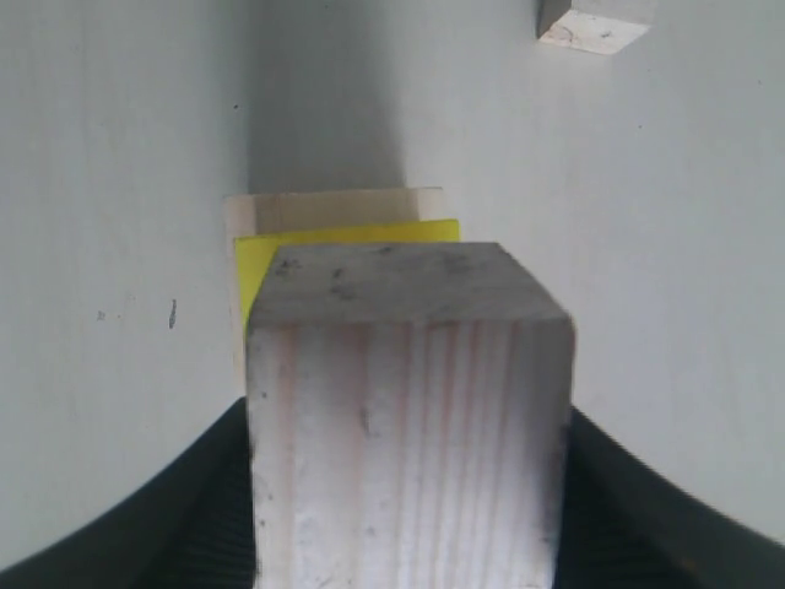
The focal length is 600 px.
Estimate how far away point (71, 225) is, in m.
0.29
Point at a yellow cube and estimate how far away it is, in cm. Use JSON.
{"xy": [256, 263], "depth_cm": 15.8}
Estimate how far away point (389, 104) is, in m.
0.30
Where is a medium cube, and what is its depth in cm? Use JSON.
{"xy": [412, 416], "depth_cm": 8.4}
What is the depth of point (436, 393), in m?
0.08
